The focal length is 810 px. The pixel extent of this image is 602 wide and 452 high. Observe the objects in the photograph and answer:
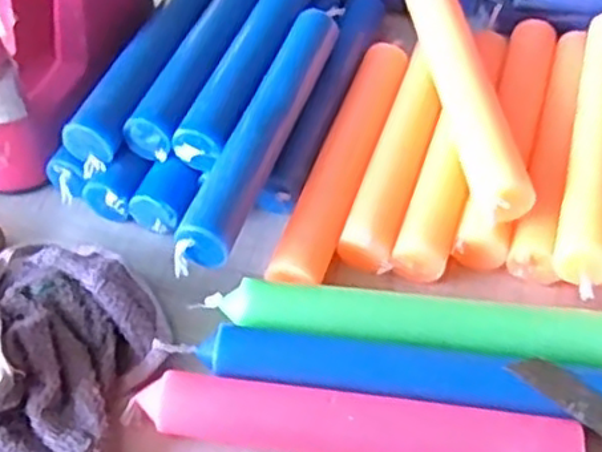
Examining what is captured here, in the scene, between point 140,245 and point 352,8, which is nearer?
point 140,245

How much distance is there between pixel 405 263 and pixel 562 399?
0.356 ft

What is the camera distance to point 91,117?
450mm

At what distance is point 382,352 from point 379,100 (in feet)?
0.60

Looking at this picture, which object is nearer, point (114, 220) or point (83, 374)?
point (83, 374)

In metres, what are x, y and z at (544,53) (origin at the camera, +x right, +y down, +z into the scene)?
(0.154, -0.109, 0.534)

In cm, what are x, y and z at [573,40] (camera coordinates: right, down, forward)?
(17.4, -11.8, 54.0)

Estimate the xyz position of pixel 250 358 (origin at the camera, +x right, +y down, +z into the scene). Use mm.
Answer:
(-24, 62, 377)

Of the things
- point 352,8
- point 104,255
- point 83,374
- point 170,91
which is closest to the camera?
point 83,374

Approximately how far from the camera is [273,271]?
0.41 m

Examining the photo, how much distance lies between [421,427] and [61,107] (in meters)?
0.27

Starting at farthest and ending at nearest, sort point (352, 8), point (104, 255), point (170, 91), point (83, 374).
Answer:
1. point (352, 8)
2. point (170, 91)
3. point (104, 255)
4. point (83, 374)

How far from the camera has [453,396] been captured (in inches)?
14.35

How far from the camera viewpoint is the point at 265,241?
45.2cm

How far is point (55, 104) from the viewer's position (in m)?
0.47

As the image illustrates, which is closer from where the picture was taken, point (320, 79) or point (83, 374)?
point (83, 374)

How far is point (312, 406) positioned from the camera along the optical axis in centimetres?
35.9

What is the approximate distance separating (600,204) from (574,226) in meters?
0.02

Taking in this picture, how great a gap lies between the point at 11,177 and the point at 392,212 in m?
0.22

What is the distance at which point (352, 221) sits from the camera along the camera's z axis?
434mm

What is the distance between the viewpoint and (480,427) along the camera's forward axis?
0.35m

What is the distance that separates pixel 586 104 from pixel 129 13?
0.946ft

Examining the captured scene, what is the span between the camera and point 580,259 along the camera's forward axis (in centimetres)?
39.9
